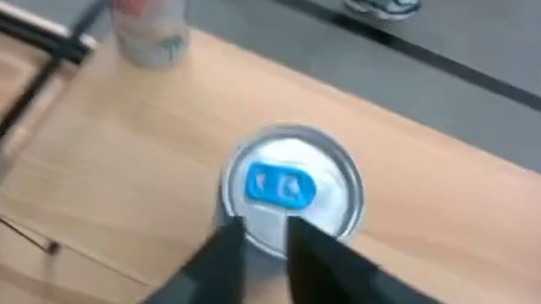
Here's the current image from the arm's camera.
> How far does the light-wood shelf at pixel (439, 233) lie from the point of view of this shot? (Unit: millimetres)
Close to 299 millimetres.
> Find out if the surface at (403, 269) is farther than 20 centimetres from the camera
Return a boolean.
True
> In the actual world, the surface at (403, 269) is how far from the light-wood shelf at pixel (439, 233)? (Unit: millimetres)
About 39 millimetres apart.
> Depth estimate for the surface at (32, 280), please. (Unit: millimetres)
The depth is 363 millimetres.
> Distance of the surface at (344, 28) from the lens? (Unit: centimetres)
Roughly 171.7 centimetres.
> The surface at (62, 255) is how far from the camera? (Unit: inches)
The depth is 14.9 inches.
